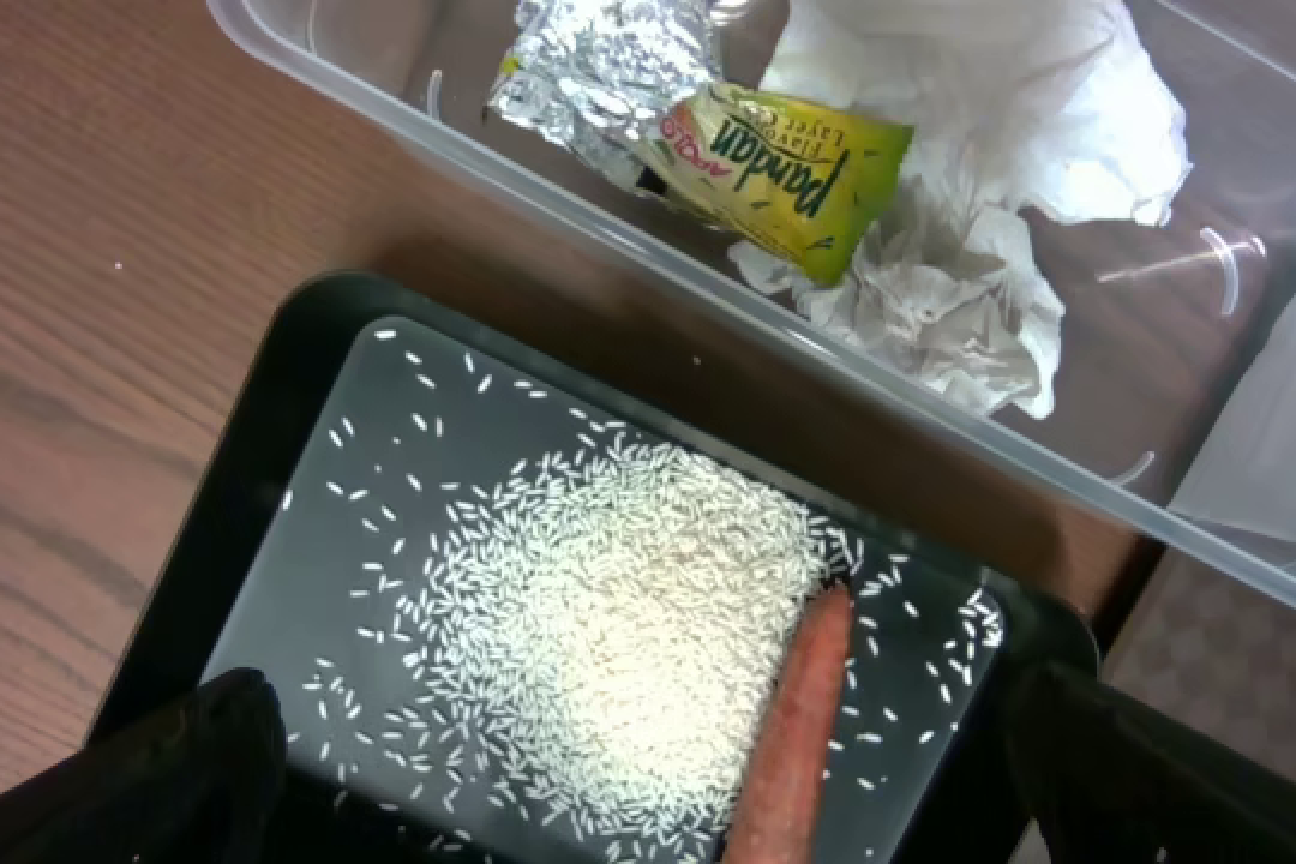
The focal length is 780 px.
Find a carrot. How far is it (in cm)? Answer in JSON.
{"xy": [769, 769], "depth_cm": 25.3}
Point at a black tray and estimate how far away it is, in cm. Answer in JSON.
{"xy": [236, 615], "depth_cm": 26.4}
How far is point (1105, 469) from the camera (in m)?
0.27
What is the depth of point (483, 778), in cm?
26.9
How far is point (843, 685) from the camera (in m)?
0.27
